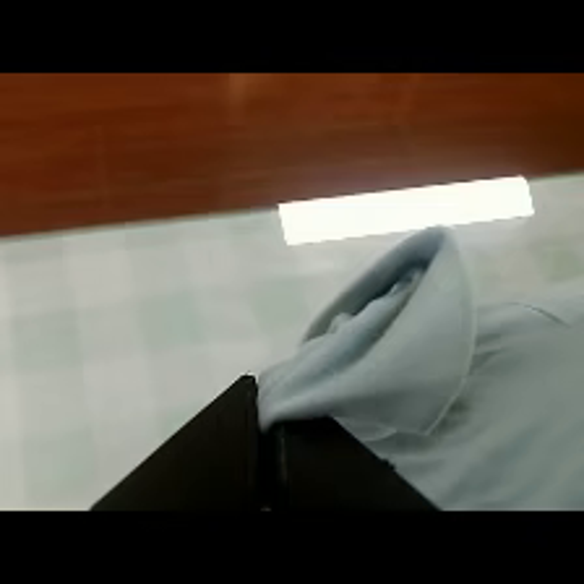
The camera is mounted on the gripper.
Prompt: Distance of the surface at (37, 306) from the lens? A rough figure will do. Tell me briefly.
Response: Looks like 39 centimetres.

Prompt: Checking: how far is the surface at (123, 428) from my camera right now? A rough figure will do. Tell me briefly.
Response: Approximately 36 centimetres.

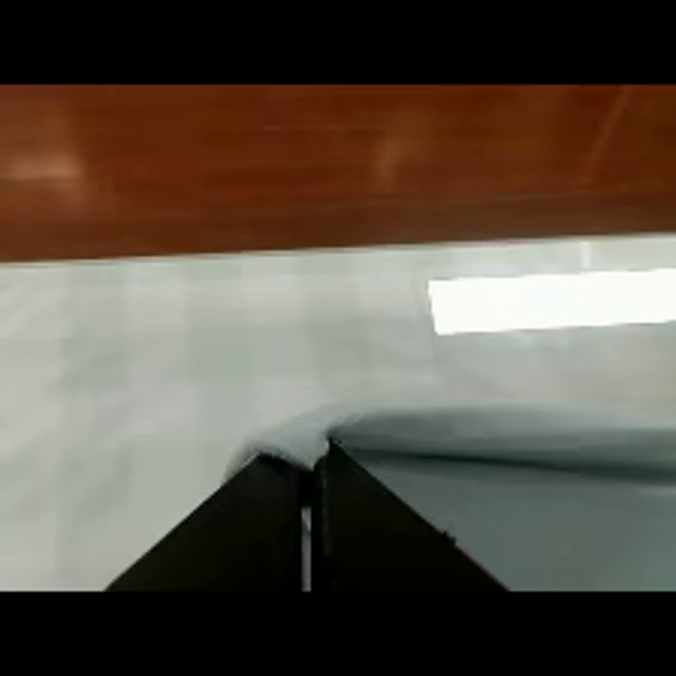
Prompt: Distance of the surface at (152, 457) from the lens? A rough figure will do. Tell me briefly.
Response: Looks like 41 centimetres.

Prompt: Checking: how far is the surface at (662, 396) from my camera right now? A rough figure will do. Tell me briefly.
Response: Approximately 46 centimetres.

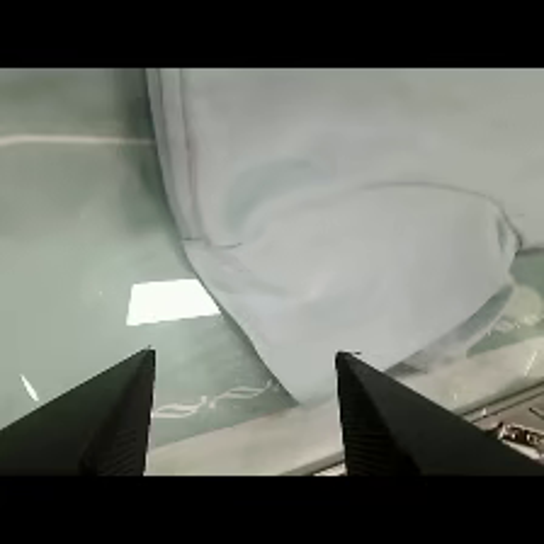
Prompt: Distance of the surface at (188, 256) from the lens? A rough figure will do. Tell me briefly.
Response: Looks like 21 centimetres.

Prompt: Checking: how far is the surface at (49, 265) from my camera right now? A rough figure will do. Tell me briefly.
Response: Approximately 18 centimetres.

